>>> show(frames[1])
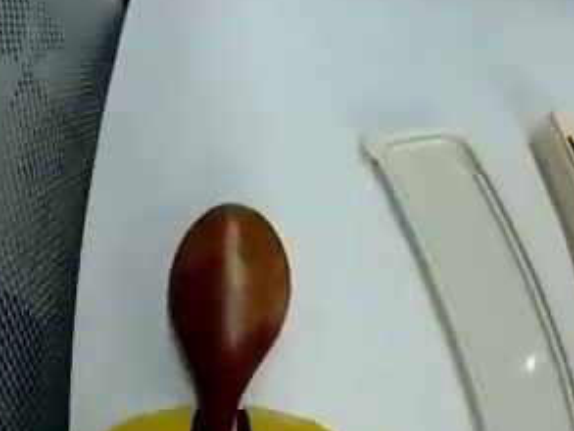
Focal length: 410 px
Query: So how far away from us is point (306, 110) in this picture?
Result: 193 millimeters
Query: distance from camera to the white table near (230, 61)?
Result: 204 millimeters
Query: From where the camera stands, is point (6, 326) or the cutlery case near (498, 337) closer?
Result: point (6, 326)
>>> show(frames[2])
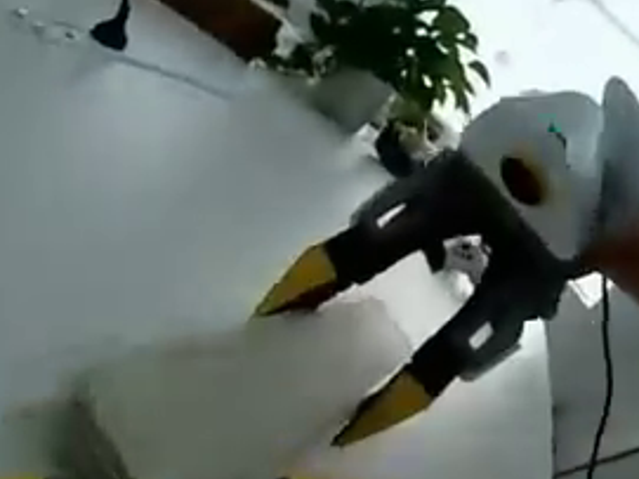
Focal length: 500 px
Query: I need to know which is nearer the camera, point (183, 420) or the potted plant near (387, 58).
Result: point (183, 420)
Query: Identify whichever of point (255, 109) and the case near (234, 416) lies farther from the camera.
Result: point (255, 109)
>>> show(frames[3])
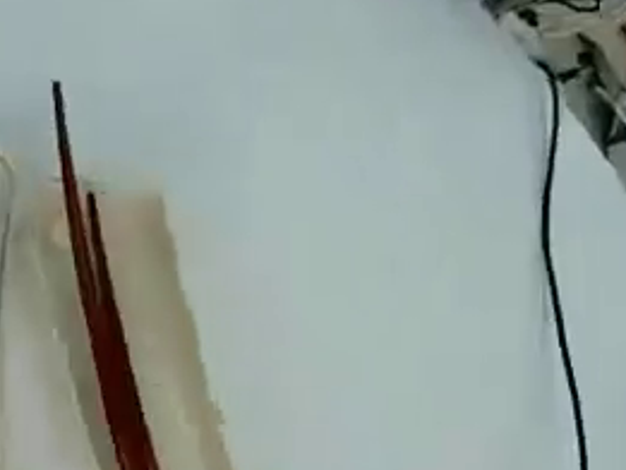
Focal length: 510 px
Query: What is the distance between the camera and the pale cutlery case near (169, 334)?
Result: 190 millimeters
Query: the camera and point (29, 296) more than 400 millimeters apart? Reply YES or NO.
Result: NO
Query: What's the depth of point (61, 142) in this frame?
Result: 177 millimeters
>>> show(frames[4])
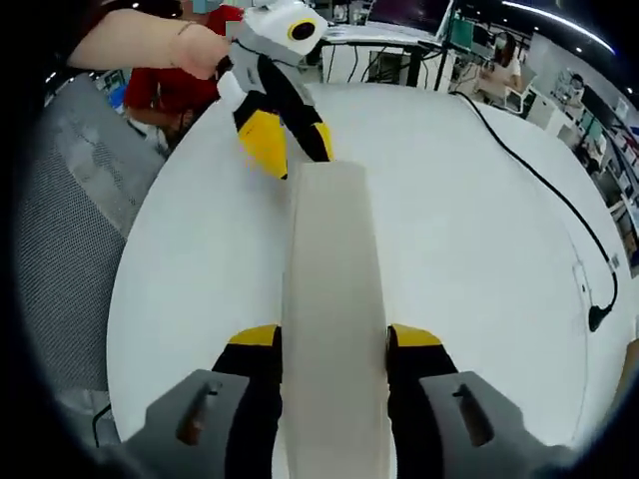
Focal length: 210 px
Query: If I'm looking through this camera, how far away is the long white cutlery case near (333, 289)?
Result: 115 millimeters
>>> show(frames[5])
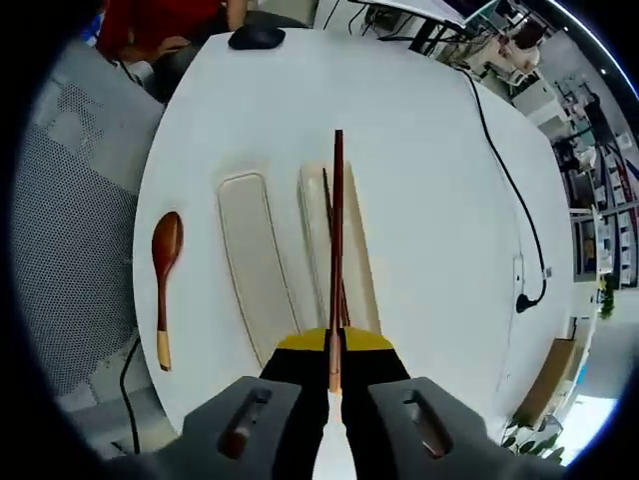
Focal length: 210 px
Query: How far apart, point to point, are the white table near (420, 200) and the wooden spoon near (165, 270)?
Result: 303 millimeters
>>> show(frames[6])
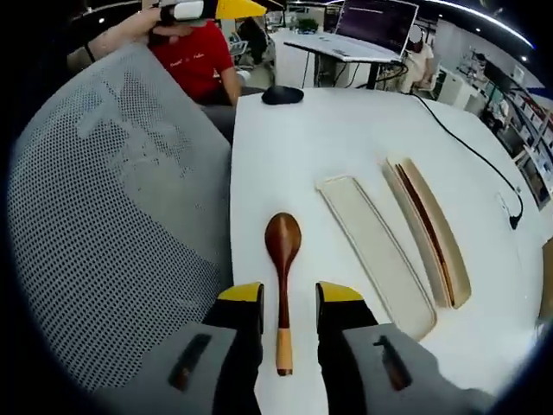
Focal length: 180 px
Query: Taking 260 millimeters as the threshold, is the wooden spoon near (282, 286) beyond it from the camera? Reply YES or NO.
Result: NO
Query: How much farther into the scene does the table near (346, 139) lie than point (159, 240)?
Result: 170 millimeters
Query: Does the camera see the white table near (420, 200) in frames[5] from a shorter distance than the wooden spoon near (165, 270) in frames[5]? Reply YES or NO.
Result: NO
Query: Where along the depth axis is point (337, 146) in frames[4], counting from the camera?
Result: 233 millimeters
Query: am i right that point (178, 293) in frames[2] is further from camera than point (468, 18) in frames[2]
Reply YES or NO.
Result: NO
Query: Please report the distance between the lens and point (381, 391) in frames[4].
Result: 84 millimeters
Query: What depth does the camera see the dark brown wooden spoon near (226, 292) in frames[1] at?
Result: 126 millimeters
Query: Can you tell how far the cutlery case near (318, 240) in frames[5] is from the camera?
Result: 212 millimeters
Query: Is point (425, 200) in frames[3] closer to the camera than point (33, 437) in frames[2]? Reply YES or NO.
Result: NO
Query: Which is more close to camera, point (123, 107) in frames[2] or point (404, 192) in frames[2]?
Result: point (404, 192) in frames[2]
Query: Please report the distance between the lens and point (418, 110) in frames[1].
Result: 207 millimeters
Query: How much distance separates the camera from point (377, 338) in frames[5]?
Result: 90 millimeters
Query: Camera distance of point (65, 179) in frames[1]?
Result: 167 millimeters
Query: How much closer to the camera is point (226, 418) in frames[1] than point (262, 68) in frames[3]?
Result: 149 millimeters
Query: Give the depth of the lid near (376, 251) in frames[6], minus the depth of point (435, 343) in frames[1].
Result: 45 millimeters
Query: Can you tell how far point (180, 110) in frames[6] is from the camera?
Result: 196 millimeters
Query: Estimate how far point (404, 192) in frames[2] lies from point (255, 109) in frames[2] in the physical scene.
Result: 393 millimeters
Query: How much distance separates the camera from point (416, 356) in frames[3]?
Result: 285 millimeters
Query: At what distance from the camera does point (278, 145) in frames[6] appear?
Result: 300 millimeters
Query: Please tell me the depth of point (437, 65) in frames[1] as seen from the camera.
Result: 233 millimeters
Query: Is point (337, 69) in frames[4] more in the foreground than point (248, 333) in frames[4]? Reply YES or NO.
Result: NO
